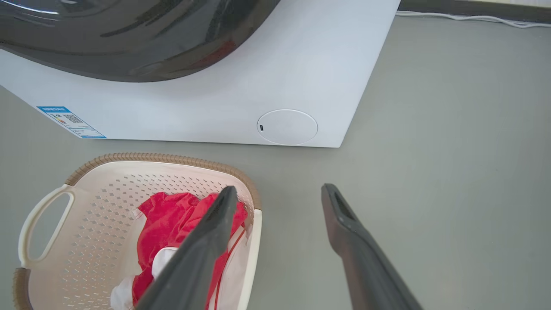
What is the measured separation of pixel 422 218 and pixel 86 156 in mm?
718

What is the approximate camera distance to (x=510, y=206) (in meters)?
0.373

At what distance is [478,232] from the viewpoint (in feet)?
1.174

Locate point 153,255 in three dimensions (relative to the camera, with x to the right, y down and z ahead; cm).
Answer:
(-20.6, 16.8, 35.1)

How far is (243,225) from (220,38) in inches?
10.05

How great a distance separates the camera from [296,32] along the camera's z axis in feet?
0.698

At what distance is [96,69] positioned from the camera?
242 millimetres

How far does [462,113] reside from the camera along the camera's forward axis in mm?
459

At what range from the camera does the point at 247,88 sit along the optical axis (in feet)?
0.975

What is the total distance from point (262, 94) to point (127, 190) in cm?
28.9

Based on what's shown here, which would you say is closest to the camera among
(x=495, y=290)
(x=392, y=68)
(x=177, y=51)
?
(x=177, y=51)

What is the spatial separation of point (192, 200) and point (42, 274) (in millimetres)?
213

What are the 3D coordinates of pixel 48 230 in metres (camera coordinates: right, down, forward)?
(-0.469, 0.154, 0.413)

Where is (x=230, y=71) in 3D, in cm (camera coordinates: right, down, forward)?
(-5.8, -10.7, 26.8)

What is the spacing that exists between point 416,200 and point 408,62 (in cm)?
35.7

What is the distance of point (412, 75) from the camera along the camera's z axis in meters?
0.510

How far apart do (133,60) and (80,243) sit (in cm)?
28.5

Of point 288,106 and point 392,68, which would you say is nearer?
point 288,106

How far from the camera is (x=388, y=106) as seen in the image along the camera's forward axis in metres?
0.475

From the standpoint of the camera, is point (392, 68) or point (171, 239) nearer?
point (171, 239)

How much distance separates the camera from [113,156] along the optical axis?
1.034ft

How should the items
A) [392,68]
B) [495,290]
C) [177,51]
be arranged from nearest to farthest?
[177,51] < [495,290] < [392,68]

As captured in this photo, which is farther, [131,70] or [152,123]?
[152,123]
